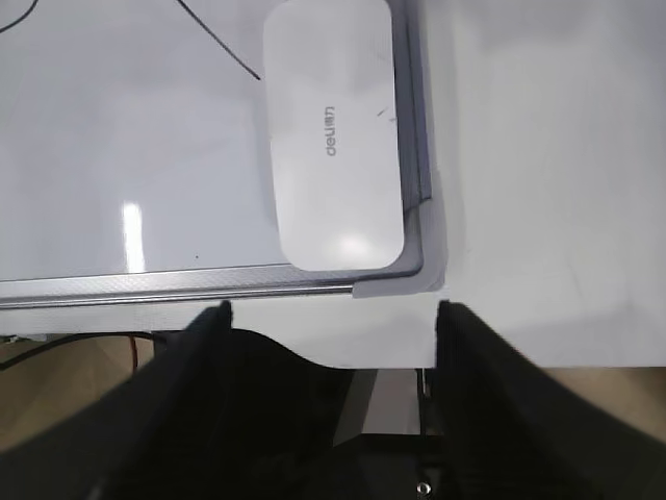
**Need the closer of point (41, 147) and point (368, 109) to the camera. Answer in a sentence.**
Between point (41, 147) and point (368, 109), the lens is nearest to point (368, 109).

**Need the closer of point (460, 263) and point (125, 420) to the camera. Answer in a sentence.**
Between point (460, 263) and point (125, 420), the lens is nearest to point (125, 420).

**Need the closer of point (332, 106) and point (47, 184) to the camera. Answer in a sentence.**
Between point (332, 106) and point (47, 184), the lens is nearest to point (332, 106).

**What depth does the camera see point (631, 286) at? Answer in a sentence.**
The camera is separated from point (631, 286) by 10.2 inches.

